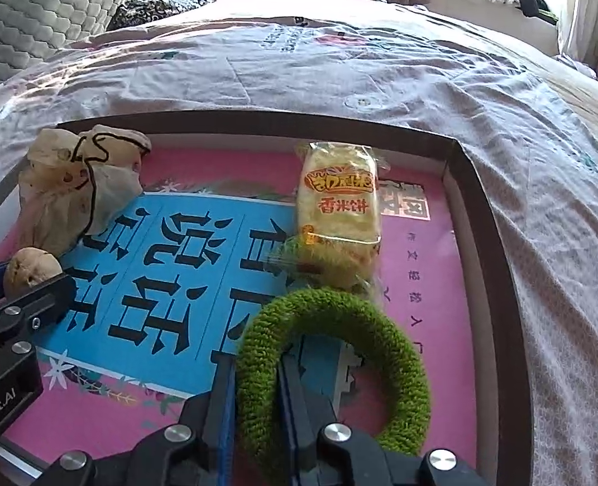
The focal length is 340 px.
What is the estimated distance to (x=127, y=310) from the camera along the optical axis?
14.3 cm

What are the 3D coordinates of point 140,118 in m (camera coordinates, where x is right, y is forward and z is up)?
(-0.113, 0.222, 0.095)

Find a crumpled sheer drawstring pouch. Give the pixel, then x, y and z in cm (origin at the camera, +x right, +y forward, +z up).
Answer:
[78, 190], at (-12.4, 16.5, 3.3)

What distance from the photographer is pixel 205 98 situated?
11.11 inches

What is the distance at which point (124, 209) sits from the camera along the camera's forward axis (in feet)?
0.62

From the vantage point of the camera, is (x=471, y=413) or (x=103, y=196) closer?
(x=471, y=413)

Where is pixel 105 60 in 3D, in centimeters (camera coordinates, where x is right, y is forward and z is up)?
(-28.2, 40.8, 29.1)

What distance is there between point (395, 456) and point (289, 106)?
0.26m

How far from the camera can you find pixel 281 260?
146 millimetres

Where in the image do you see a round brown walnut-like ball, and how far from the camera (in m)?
(30, 271), 0.129 m

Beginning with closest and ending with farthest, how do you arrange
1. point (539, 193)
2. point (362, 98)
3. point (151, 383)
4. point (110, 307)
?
point (151, 383) < point (110, 307) < point (539, 193) < point (362, 98)

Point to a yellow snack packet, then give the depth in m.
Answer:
[338,213], 0.152 m

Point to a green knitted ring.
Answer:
[335, 369]

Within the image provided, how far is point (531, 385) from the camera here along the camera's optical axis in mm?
93

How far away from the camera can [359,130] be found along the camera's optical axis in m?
0.21

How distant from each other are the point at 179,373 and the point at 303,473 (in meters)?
0.08

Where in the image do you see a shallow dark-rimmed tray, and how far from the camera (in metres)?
[474,201], 0.171 metres

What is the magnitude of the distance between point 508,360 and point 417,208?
10.5cm

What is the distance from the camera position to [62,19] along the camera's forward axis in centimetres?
60.0

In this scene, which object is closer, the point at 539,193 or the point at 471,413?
the point at 471,413

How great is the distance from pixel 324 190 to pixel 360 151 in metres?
0.04

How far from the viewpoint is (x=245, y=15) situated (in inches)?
27.88
